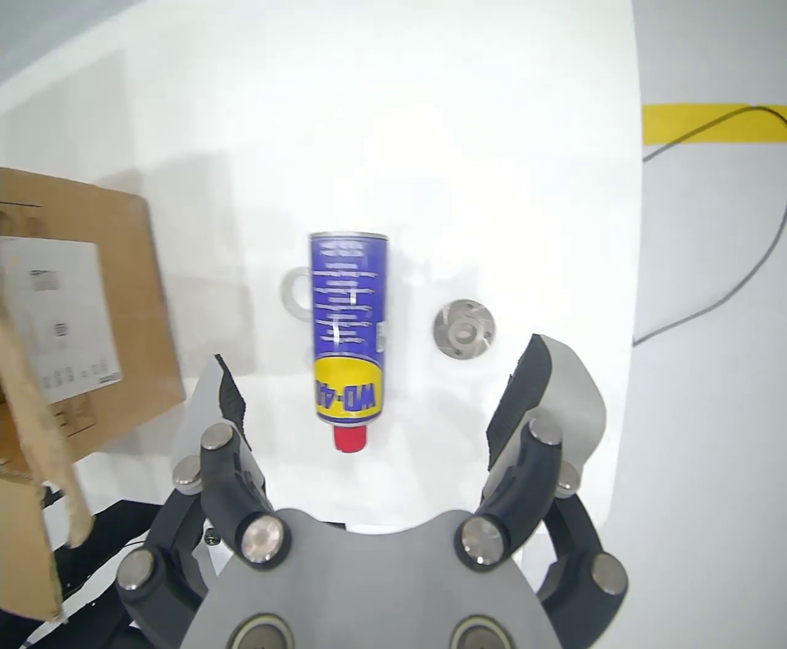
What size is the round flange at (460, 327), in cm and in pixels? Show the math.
Actual span ≈ 5.6 cm
Edges: (435, 316), (492, 342)
Apparent span = √((492 − 435)² + (342 − 316)²) = 63 px
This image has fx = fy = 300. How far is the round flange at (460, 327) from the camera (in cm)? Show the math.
Distance = focal length × actual span / apparent span = 300 × 5.6 / 63 = 26.7 cm
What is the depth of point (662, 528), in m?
0.892
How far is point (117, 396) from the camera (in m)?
0.276
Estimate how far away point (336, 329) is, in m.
0.240
